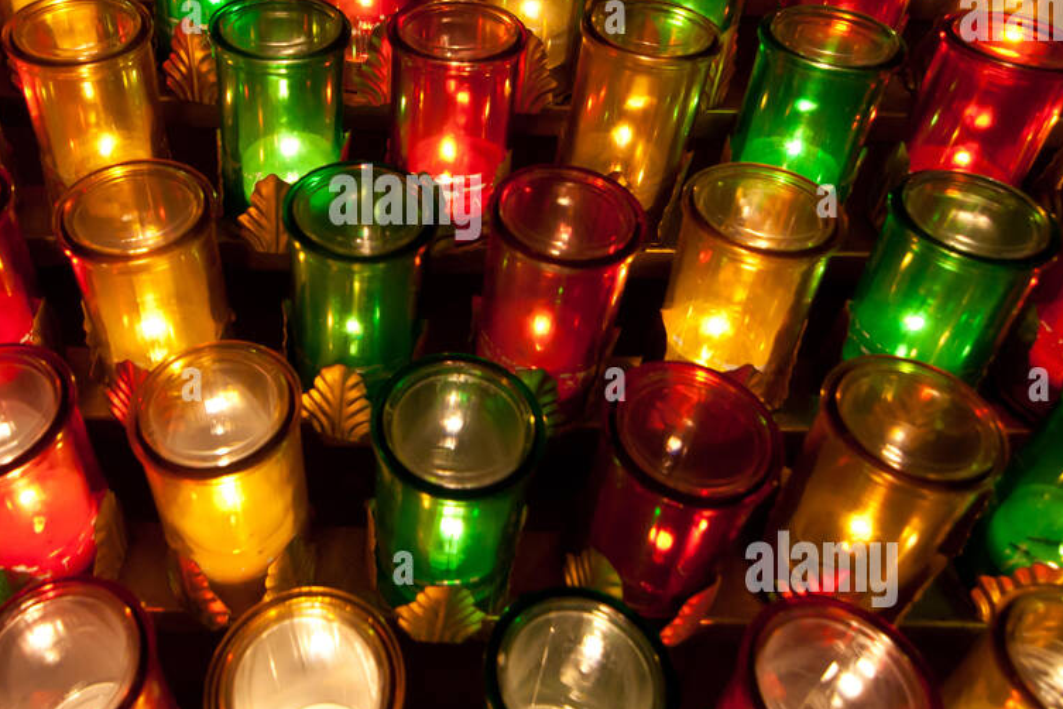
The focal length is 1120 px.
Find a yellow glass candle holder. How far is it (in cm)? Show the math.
Pixel: (748, 270)
Edges: (729, 370), (770, 167)
Span in pixels = √((770 − 729)² + (370 − 167)²) = 207 px
Physical span ≈ 8.0 cm
Distance from the camera = focal length × physical span ÷ span in pixels = 1120 × 8.0 ÷ 207 = 43.3 cm
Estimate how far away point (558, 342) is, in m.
0.43
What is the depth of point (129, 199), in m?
0.44
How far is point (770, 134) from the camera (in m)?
0.48
